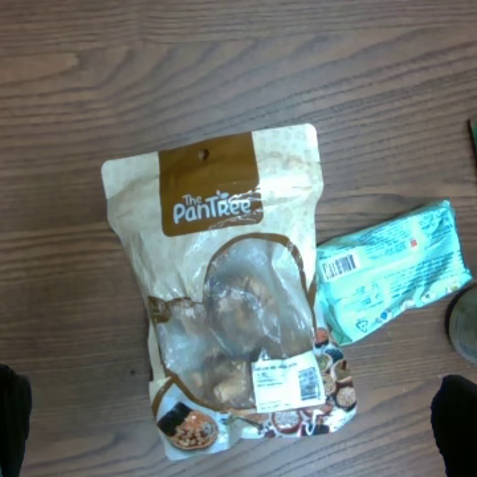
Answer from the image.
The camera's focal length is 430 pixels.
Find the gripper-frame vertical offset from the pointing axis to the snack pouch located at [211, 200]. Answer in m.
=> down: 0.032 m
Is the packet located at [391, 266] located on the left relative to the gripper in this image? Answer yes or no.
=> no
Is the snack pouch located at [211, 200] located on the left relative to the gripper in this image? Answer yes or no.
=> yes
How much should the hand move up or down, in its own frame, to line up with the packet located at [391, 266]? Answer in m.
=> down: 0.087 m
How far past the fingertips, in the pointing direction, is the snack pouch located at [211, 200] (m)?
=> around 0.201 m
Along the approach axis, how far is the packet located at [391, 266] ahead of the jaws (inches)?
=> around 8.2 in
